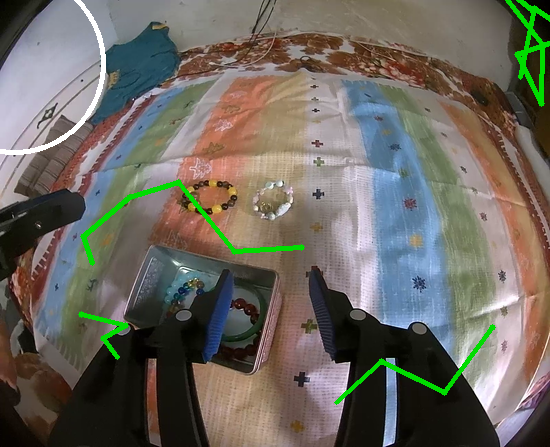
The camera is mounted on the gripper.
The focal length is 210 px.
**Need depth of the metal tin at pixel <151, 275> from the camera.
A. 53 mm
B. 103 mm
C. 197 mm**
C

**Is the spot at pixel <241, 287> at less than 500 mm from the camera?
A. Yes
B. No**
A

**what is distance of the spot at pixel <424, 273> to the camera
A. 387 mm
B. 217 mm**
B

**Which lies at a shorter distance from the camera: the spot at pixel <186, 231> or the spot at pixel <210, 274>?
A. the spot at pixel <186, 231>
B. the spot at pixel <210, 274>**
B

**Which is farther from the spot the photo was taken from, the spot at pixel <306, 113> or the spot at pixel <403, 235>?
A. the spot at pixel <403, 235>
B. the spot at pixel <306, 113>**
B

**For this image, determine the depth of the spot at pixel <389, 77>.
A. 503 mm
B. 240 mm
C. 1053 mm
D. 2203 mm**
A

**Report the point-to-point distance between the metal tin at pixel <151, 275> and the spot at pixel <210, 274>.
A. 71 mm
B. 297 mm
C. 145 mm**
A

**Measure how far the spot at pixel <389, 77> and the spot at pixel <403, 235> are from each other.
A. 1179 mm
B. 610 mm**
B

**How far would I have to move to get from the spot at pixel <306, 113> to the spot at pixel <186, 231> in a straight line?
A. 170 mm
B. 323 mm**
B

